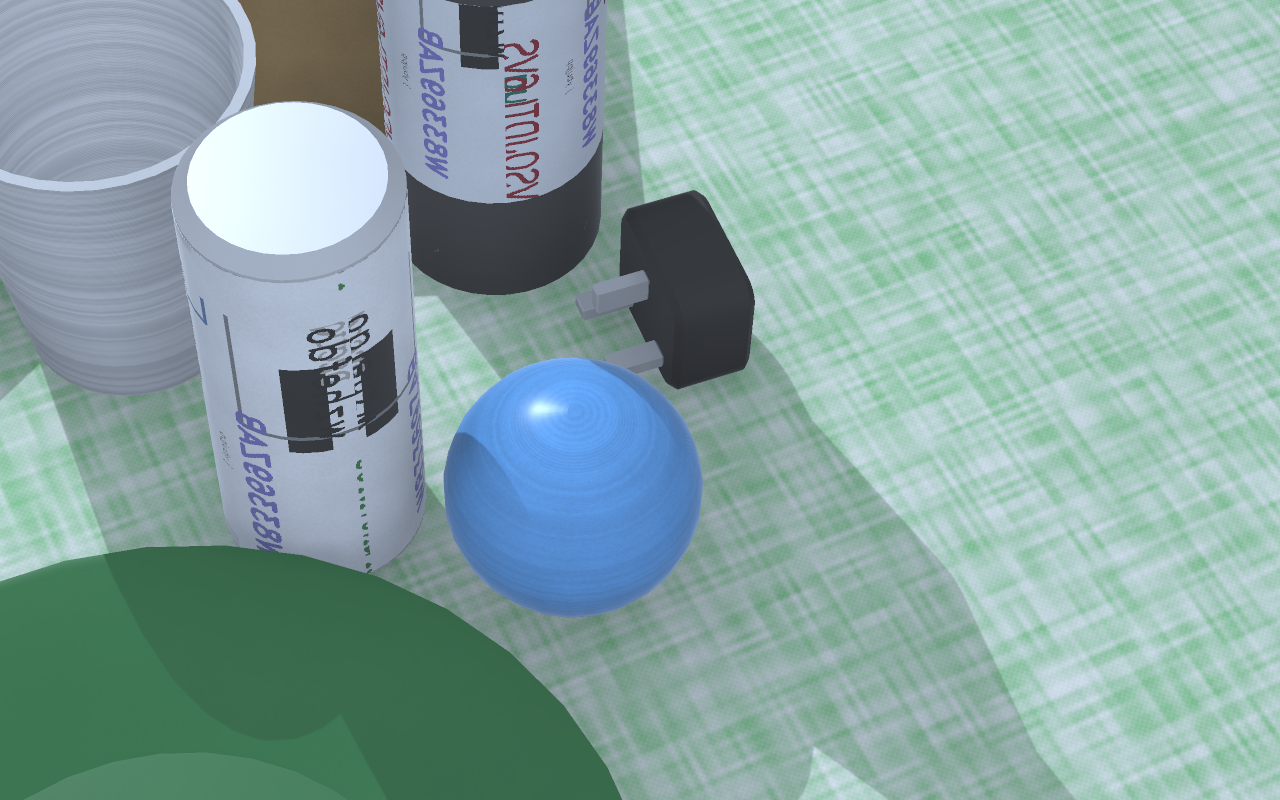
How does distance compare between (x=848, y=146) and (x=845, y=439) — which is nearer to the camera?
(x=845, y=439)

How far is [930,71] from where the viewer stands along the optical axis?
81.6 cm

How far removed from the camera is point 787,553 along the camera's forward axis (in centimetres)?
71.3

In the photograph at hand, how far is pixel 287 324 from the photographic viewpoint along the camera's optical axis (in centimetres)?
60.9

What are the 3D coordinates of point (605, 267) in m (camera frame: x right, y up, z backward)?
(-0.010, 0.038, -0.768)

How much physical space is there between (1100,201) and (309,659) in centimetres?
27.3

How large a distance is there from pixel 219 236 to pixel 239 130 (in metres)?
0.031

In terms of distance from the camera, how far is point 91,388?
736 mm

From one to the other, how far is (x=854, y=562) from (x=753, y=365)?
69mm

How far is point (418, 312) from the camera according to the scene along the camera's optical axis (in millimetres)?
756

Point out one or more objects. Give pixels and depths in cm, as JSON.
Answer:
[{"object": "plug", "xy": [678, 293], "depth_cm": 71.5}, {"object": "ball", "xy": [573, 487], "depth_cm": 65.1}]

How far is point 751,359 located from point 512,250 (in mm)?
73

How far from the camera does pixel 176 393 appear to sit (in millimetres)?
738

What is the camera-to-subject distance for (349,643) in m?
0.674

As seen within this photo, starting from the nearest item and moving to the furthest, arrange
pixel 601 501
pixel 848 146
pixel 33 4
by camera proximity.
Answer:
1. pixel 601 501
2. pixel 33 4
3. pixel 848 146

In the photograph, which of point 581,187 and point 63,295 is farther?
point 581,187

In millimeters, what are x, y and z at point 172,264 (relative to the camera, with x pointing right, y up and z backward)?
(-119, 34, -688)

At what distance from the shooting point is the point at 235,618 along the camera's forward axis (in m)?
0.677
